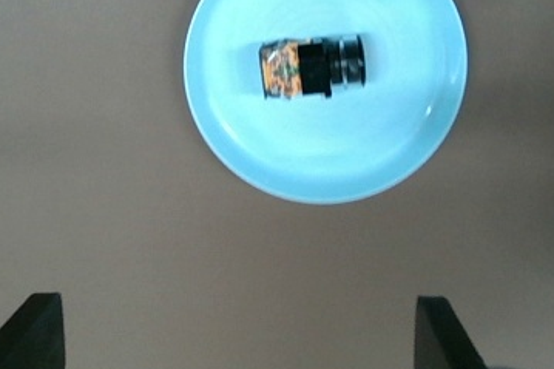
### Check whether the end effector's approach axis comes within 10 mm of the plate at (241,136). Answer yes or no.
No.

### Check whether the end effector's approach axis comes within 30 mm of the switch at (314,67). Answer yes or no.
No.

### Tell me how much farther the gripper must advance to line up with the plate at (241,136). [millimetres]
257

